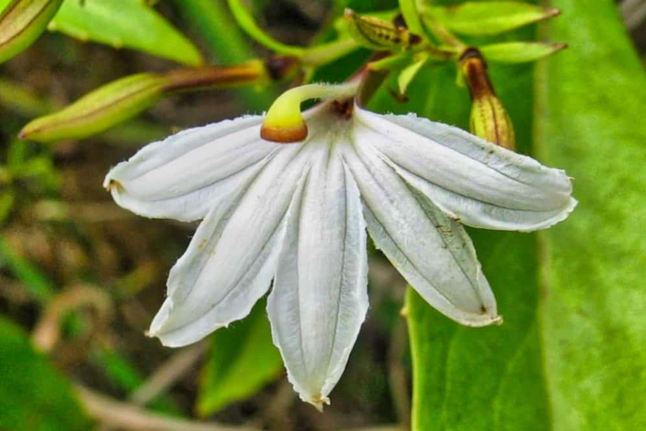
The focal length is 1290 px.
1. What would the white flower measure tip to tip?
Roughly 0.02 m
2. Please report the distance between the lens and the white petal located at <322, 278>.
Roughly 0.06 m
3. Work out how far the green seed pod located at <144, 98> is from the camera's viewpoint.
Roughly 0.07 m
